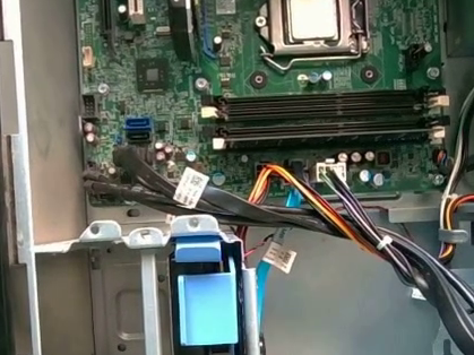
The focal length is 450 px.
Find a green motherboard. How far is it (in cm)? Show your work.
Location: (136, 76)
Endpoints: (82, 74), (440, 74)
Apparent size = 440 − 82 = 358 px
True size ≈ 24.1 cm
Distance from the camera = focal length × true size ÷ apparent size = 450 × 24.1 ÷ 358 = 30.3 cm
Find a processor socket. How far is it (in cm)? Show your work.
Location: (304, 19)
Endpoints: (256, 26), (366, 18)
Apparent size = √((366 − 256)² + (26 − 18)²) = 110 px
True size ≈ 7.5 cm
Distance from the camera = focal length × true size ÷ apparent size = 450 × 7.5 ÷ 110 = 30.7 cm
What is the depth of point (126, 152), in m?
0.253
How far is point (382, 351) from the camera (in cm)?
32.5
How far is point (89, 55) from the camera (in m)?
0.295
